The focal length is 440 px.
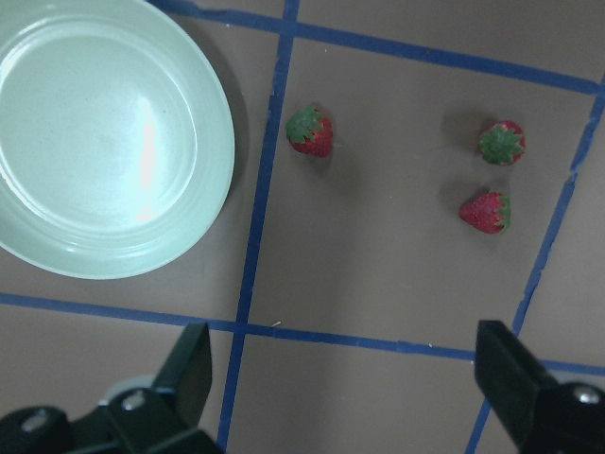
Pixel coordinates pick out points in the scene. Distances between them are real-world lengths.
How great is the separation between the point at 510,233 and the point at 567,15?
0.163 metres

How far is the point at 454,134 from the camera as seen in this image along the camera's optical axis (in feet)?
1.084

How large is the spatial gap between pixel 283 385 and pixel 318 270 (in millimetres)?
115

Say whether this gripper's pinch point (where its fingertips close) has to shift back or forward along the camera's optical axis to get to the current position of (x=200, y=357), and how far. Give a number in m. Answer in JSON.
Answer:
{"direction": "back", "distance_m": 0.027}

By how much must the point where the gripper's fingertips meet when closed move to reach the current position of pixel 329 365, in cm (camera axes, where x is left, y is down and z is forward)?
(-0.6, 8.4, 23.0)

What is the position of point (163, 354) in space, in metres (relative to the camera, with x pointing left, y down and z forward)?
(0.125, 0.109, 0.375)

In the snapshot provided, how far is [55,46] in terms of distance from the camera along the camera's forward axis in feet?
0.944

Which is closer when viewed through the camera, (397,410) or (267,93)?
(267,93)

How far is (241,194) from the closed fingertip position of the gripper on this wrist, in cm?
19.7

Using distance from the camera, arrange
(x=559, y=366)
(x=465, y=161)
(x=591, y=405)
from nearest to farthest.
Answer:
1. (x=591, y=405)
2. (x=465, y=161)
3. (x=559, y=366)

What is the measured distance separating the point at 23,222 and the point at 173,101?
0.460 ft

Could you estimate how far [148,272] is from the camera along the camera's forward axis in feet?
1.149

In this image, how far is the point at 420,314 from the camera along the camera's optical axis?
14.89 inches

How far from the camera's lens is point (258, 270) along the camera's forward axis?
1.167 ft

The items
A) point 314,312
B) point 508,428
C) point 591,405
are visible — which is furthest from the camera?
point 314,312

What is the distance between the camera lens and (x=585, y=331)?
39.6cm

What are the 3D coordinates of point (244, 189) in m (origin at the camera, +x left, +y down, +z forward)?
(0.050, -0.027, 0.334)

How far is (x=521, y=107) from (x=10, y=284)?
415mm

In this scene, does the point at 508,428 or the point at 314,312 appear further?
the point at 314,312

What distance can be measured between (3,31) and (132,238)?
154 millimetres

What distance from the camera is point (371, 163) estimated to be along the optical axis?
1.094 ft

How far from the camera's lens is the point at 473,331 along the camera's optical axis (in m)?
0.387

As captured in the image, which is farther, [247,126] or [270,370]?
[270,370]

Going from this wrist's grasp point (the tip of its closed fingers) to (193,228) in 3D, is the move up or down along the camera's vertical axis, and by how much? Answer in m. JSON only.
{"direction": "up", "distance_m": 0.037}

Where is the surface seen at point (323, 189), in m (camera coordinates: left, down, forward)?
(-0.010, -0.028, 0.338)

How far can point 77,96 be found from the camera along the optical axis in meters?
0.300

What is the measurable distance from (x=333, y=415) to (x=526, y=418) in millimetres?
327
